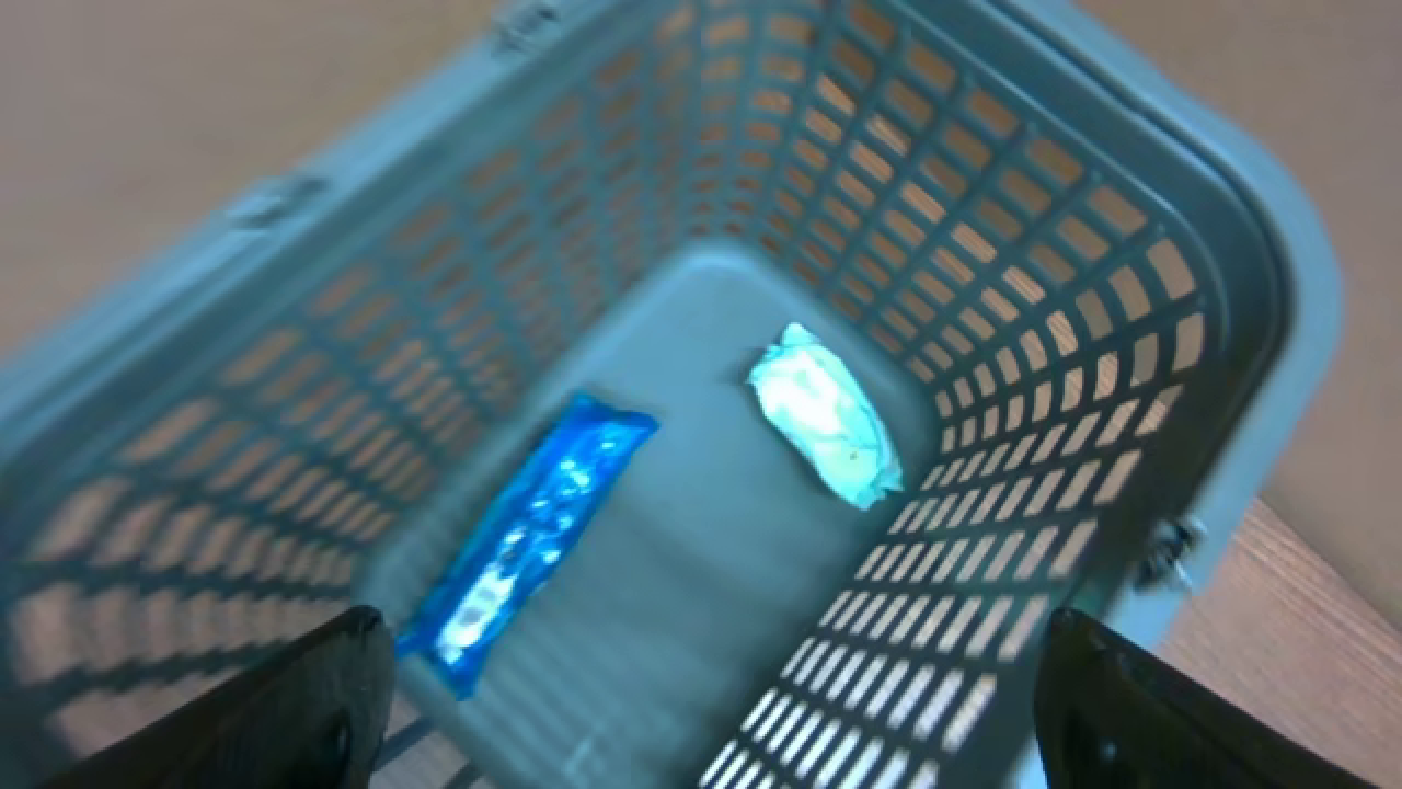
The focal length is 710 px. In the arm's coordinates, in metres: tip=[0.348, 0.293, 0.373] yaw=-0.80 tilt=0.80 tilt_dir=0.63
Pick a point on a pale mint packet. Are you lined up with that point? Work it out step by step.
Pale mint packet: at (816, 404)
Going straight down, the gripper lands at: (612, 641)
Offset right in the picture ≈ 0.120 m
Offset up in the picture ≈ 0.145 m
Picture right, in the arm's axes = (cos(yaw), sin(yaw)) = (cos(-0.80), sin(-0.80)) = (0.697, -0.717)
Picture up, in the arm's axes = (-sin(yaw), cos(yaw)) = (0.717, 0.697)
Move = offset right · picture right + offset up · picture up = 0.120 · (0.697, -0.717) + 0.145 · (0.717, 0.697) = (0.188, 0.015) m
New position = tip + move = (0.348, 0.293) + (0.188, 0.015) = (0.536, 0.308) m
Length of the move = √(0.188² + 0.015²) = 0.189 m
Lined up (within 0.02 m)? 0.189 ≥ 0.02, so no
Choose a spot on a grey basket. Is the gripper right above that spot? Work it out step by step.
Grey basket: at (673, 176)
Going straight down, the gripper lands at: (612, 641)
Offset right in the picture ≈ 0.016 m
Offset up in the picture ≈ 0.242 m
Picture right, in the arm's axes = (cos(yaw), sin(yaw)) = (cos(-0.80), sin(-0.80)) = (0.697, -0.717)
Picture up, in the arm's axes = (-sin(yaw), cos(yaw)) = (0.717, 0.697)
Move = offset right · picture right + offset up · picture up = 0.016 · (0.697, -0.717) + 0.242 · (0.717, 0.697) = (0.185, 0.157) m
New position = tip + move = (0.348, 0.293) + (0.185, 0.157) = (0.533, 0.450) m
Length of the move = √(0.185² + 0.157²) = 0.243 m
Lined up (within 0.02 m)? 0.243 ≥ 0.02, so no
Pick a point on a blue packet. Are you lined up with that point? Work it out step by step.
Blue packet: at (548, 502)
Going straight down, the gripper lands at: (612, 641)
Offset right in the picture ≈ -0.042 m
Offset up in the picture ≈ 0.076 m
Picture right, in the arm's axes = (cos(yaw), sin(yaw)) = (cos(-0.80), sin(-0.80)) = (0.697, -0.717)
Picture up, in the arm's axes = (-sin(yaw), cos(yaw)) = (0.717, 0.697)
Move = offset right · picture right + offset up · picture up = -0.042 · (0.697, -0.717) + 0.076 · (0.717, 0.697) = (0.025, 0.083) m
New position = tip + move = (0.348, 0.293) + (0.025, 0.083) = (0.373, 0.376) m
Length of the move = √(0.025² + 0.083²) = 0.087 m
Lined up (within 0.02 m)? 0.087 ≥ 0.02, so no
